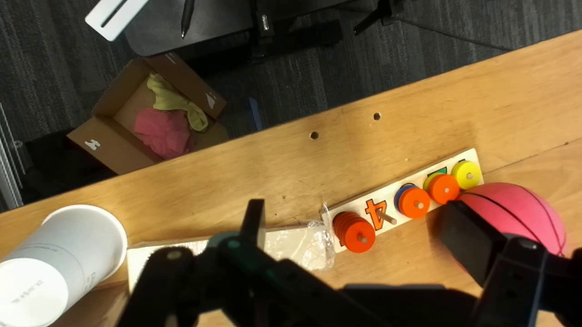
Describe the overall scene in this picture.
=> A dark gripper reaches over a wooden table that holds a counting toy with colored rings, a pink ball and white cylindrical containers. Beyond the table's edge, an open box with pink and yellowish cloth-like items inside sits on a dark grey floor.
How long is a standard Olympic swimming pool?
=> A standard Olympic swimming pool is 50 metres long.
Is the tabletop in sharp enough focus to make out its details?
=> Yes, reasonably sharp
Length of the straight line joining the spot at [89, 222] and the basketball at [516, 210]? Use cm.
=> It comes to 43.1 centimeters.
Checking: how far is the basketball at [516, 210] from my camera right now? Use cm.
=> It's roughly 34.3 centimeters from the lens.
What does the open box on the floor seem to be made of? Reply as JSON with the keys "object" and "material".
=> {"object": "open box", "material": "cardboard"}
